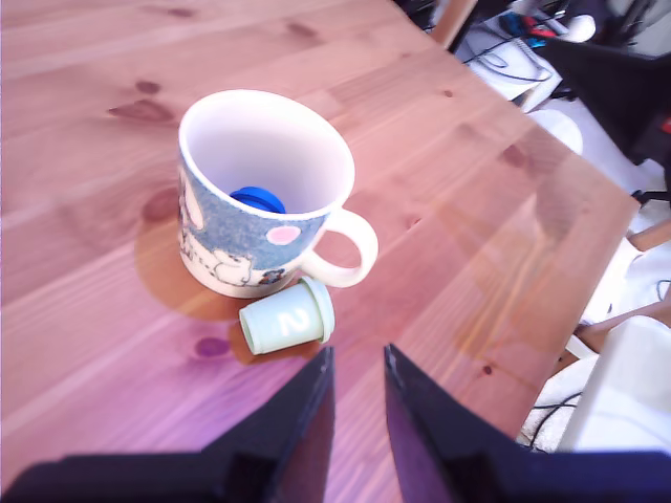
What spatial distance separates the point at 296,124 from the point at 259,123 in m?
0.020

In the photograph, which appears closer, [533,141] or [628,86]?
[628,86]

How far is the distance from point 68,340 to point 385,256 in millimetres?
189

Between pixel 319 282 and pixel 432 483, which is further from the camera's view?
pixel 319 282

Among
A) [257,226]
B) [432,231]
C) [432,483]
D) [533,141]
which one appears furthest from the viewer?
[533,141]

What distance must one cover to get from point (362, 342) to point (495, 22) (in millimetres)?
1578

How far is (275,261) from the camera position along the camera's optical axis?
0.762ft

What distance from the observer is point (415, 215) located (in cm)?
35.3

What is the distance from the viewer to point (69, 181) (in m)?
0.267

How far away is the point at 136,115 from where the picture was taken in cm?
31.3

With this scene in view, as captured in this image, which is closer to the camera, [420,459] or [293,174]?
[420,459]

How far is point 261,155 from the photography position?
0.883 ft

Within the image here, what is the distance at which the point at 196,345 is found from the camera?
0.239 metres

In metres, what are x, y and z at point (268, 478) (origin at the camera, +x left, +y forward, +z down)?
(0.010, 0.065, 0.030)

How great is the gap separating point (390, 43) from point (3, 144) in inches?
14.39

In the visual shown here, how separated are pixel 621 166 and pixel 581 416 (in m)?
2.283

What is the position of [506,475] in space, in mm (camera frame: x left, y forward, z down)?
(-19, 54, 25)

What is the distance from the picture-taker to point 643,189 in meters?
2.164

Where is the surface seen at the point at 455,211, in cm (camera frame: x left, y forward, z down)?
(-9.2, 37.2, -3.5)

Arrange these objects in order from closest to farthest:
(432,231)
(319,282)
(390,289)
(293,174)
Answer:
(319,282) < (293,174) < (390,289) < (432,231)

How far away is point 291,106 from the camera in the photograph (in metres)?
0.248

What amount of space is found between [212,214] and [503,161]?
1.044ft

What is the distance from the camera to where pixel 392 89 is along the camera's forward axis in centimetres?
44.2
